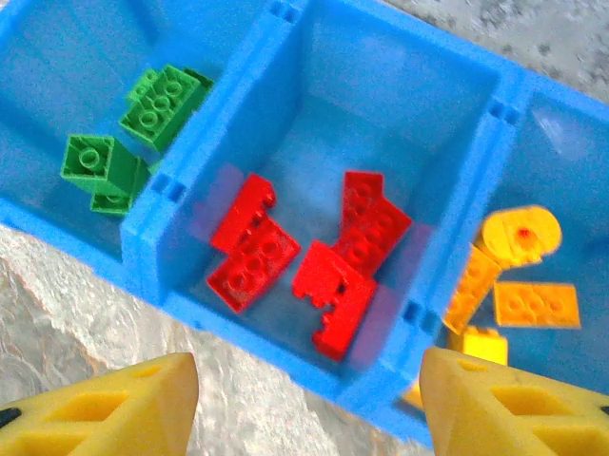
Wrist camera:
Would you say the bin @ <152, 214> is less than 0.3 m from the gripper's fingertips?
Yep
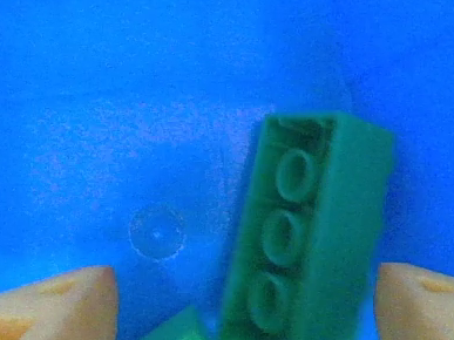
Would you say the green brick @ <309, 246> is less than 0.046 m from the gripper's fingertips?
Yep
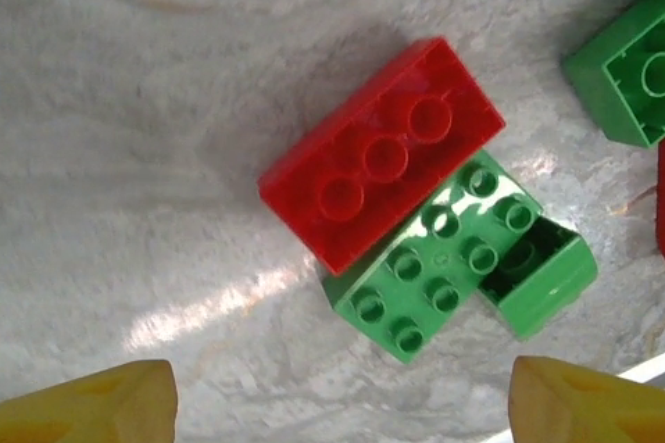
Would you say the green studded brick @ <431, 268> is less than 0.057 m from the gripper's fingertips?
Nope
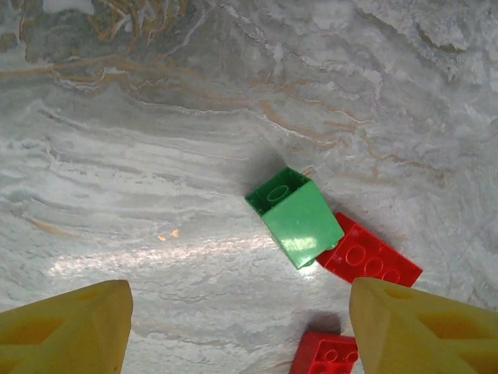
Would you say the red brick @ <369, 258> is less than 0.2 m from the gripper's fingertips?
Yep
